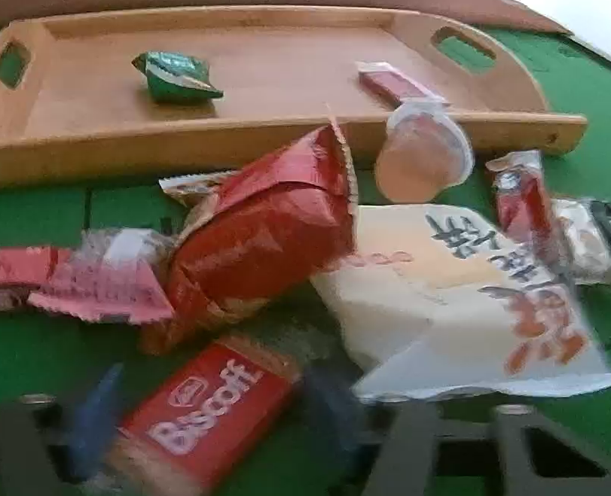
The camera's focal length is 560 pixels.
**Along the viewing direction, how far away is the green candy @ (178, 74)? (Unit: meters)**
The depth is 0.303 m.

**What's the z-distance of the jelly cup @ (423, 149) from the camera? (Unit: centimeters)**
Maybe 25.7 cm.

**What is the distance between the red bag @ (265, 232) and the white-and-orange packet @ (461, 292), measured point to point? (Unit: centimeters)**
Just about 6.6 cm.

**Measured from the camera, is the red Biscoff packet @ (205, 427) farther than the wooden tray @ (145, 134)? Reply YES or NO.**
NO

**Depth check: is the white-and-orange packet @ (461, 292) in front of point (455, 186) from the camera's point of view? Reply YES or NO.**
YES

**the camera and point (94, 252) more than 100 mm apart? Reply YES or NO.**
YES

